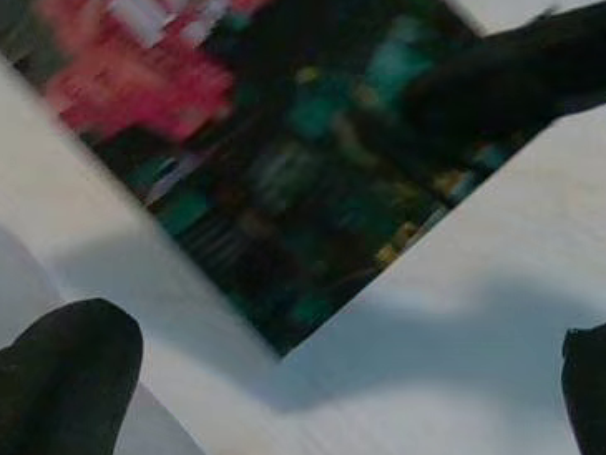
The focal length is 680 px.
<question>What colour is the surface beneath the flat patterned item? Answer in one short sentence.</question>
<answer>The surface is a pale whitish colour.</answer>
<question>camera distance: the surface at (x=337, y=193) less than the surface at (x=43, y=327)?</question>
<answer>No</answer>
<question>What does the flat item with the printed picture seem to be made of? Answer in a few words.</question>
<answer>Paper or thin card, possibly glossy</answer>
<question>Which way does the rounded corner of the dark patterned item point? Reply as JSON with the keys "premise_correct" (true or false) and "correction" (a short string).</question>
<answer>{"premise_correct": false, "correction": "The corner is sharp, not rounded, and it points towards the bottom of the photo."}</answer>
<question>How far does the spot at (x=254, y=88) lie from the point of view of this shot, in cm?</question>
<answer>25.8</answer>
